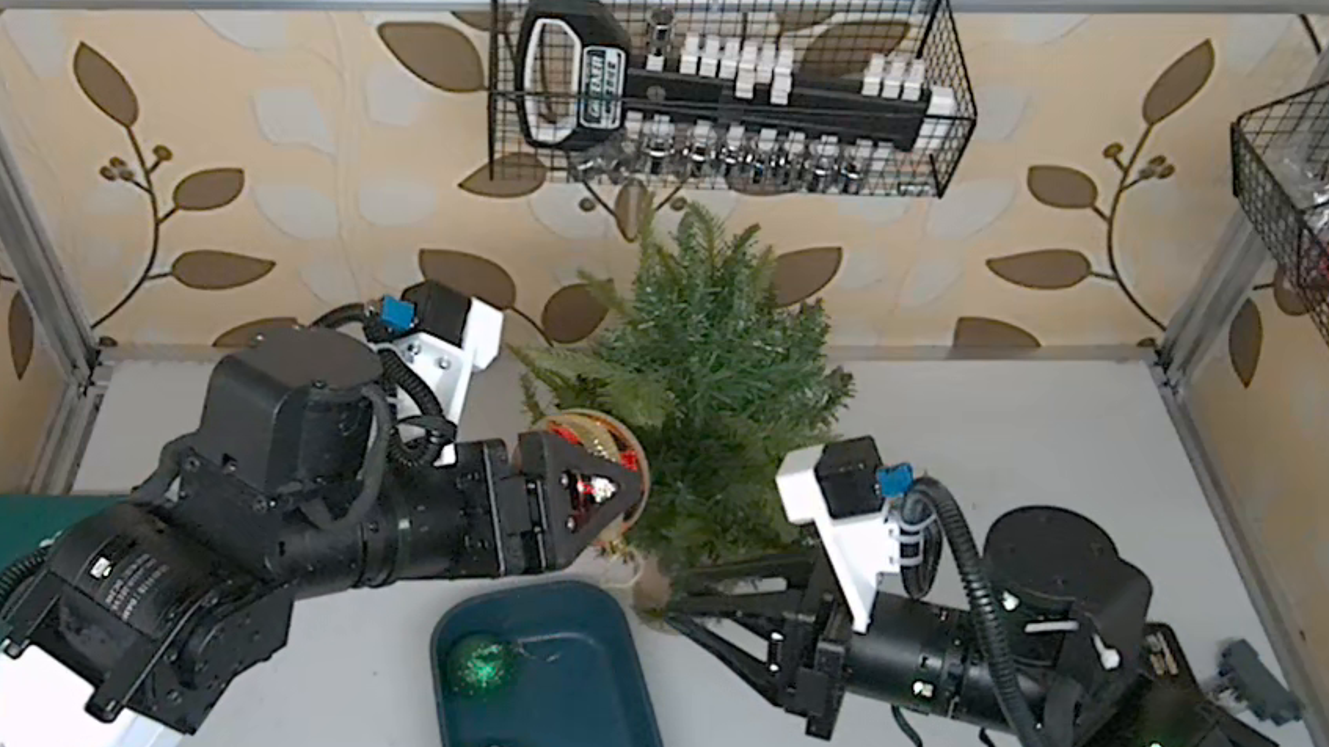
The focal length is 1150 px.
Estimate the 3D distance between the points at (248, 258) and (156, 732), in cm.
82.3
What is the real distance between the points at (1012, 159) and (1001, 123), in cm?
4.2
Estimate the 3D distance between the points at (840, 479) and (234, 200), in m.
0.77
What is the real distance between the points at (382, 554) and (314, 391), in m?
0.10
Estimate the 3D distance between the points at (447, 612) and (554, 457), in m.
0.45
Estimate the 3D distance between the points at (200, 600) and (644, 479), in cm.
26.9
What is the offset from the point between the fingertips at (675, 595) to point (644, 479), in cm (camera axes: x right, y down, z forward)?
-2.0, -6.6, -2.8
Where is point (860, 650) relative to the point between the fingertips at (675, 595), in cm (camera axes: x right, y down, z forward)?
8.8, 2.1, -6.2
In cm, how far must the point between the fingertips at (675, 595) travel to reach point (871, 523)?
13.3
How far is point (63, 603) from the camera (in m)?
0.44
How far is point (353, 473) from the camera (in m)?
0.48
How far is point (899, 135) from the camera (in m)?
0.87
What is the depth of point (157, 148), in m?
1.09
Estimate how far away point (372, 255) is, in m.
1.18
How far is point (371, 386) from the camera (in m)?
0.47
